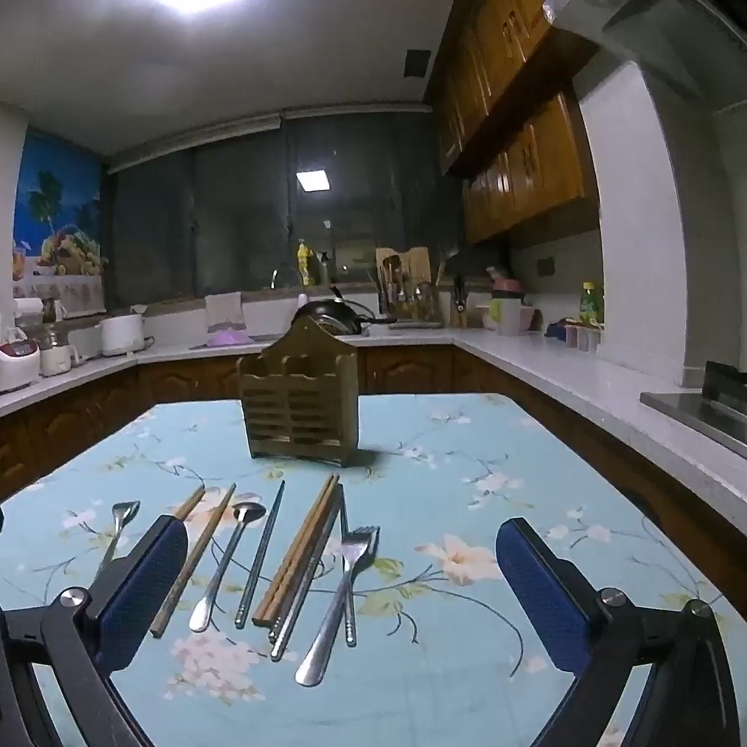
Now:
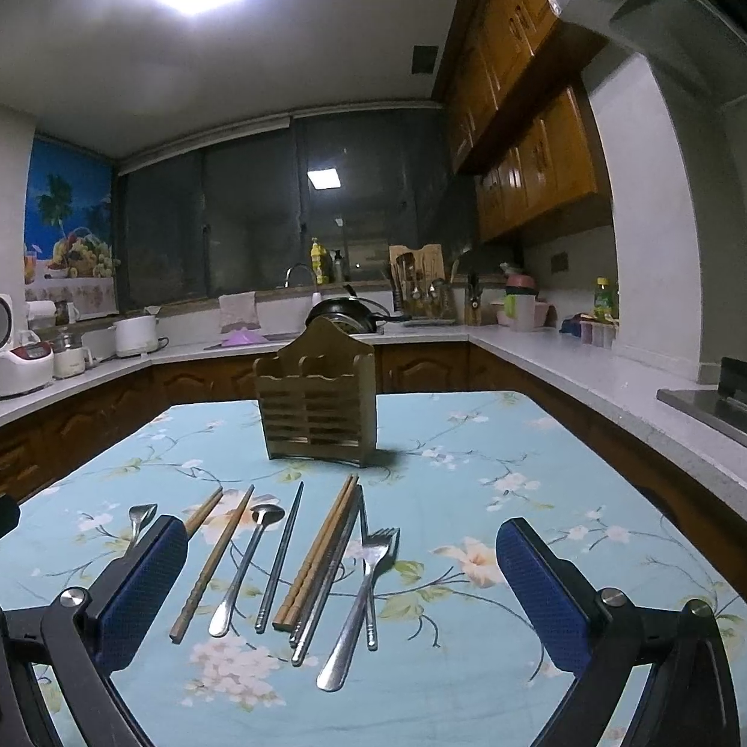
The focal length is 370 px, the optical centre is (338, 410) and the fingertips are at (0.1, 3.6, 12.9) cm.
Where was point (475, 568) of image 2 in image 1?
[455, 566]
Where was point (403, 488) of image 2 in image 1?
[384, 486]
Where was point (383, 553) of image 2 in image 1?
[363, 550]
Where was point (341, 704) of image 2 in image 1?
[320, 698]
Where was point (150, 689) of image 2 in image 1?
[133, 683]
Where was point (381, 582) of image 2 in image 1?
[361, 579]
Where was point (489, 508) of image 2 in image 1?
[470, 507]
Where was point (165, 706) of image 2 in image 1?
[147, 699]
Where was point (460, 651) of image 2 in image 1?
[440, 647]
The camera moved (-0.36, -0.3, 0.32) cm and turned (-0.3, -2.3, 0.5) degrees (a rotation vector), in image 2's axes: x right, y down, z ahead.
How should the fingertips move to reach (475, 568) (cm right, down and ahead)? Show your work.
Same point in image 1: (455, 566)
Lens distortion: too large to triangulate
Depth by eye ≈ 24.6 cm
Right of the camera ≈ 10.3 cm
Down from the camera ≈ 11.9 cm
Offset = (right, down, depth) - fingertips = (10.3, 11.9, 24.6) - (0.1, 3.6, 12.9) = (10.2, 8.3, 11.7) cm
Would closing now pinch that exact spot? no
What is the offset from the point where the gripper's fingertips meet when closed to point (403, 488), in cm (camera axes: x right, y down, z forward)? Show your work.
Same point in image 1: (384, 486)
Lens distortion: small
With the camera's turn undone = (384, 486) rotated by (0.3, 2.3, -0.5) degrees = (400, 484)
Parallax in y = 484 - 488 = -4 px, too small to triangulate
Depth by eye ≈ 37.7 cm
Right of the camera ≈ 6.8 cm
Down from the camera ≈ 8.2 cm
Offset = (right, down, depth) - fingertips = (6.8, 8.2, 37.7) - (0.1, 3.6, 12.9) = (6.7, 4.6, 24.8) cm
Would closing now pinch that exact spot? no
